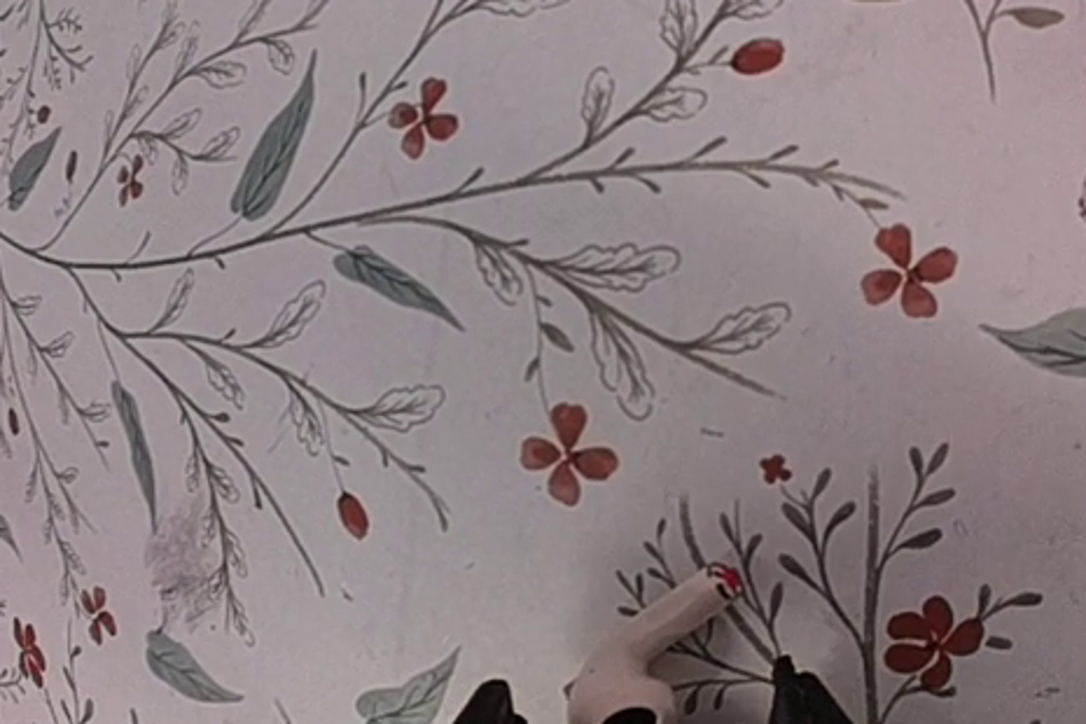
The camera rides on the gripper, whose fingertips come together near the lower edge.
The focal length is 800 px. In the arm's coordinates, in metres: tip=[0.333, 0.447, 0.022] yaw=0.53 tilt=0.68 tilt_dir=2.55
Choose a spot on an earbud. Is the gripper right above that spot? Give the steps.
Earbud: pixel (620, 706)
Going straight down, the gripper lands at: (646, 710)
Offset right in the picture ≈ -0.003 m
Offset up in the picture ≈ 0.002 m
Picture right, in the arm's axes = (cos(yaw), sin(yaw)) = (cos(0.53), sin(0.53)) = (0.863, 0.506)
Picture up, in the arm's axes = (-sin(yaw), cos(yaw)) = (-0.506, 0.863)
Move = offset right · picture right + offset up · picture up = -0.003 · (0.863, 0.506) + 0.002 · (-0.506, 0.863) = (-0.004, 0.000) m
Goal = tip + move = (0.333, 0.447) + (-0.004, 0.000) = (0.329, 0.447) m
Length of the move = √((-0.004)² + 0.000²) = 0.004 m
Lined up (within 0.02 m)? 0.004 < 0.02, so yes
